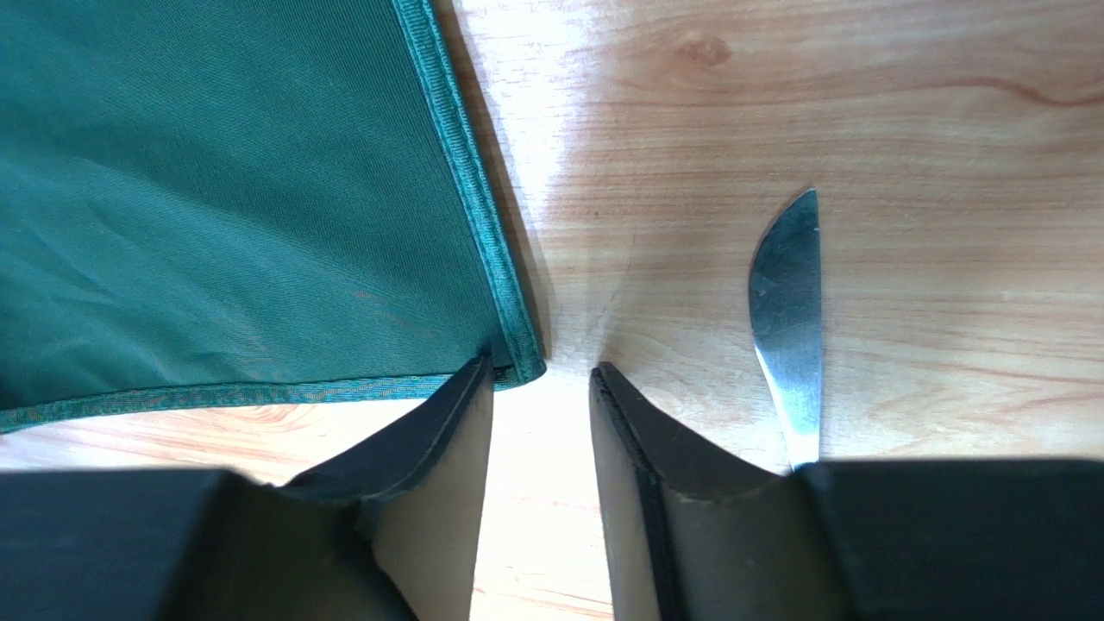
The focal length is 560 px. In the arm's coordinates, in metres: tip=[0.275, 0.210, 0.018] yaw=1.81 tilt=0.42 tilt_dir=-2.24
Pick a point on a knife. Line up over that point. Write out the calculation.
Knife: pixel (783, 283)
Where the gripper would land: (544, 368)
Gap right in the picture ≈ 0.054 m
Gap up in the picture ≈ 0.032 m
Picture right, in the arm's axes = (cos(yaw), sin(yaw)) = (cos(1.81), sin(1.81)) = (-0.237, 0.972)
Picture up, in the arm's axes = (-sin(yaw), cos(yaw)) = (-0.972, -0.237)
Move = gap right × picture right + gap up × picture up = 0.054 × (-0.237, 0.972) + 0.032 × (-0.972, -0.237) = (-0.044, 0.045) m
Target = tip + move = (0.275, 0.210) + (-0.044, 0.045) = (0.231, 0.255) m
Distance to move = √((-0.044)² + 0.045²) = 0.063 m
Lined up before moving (within 0.02 m)? 0.063 ≥ 0.02, so no
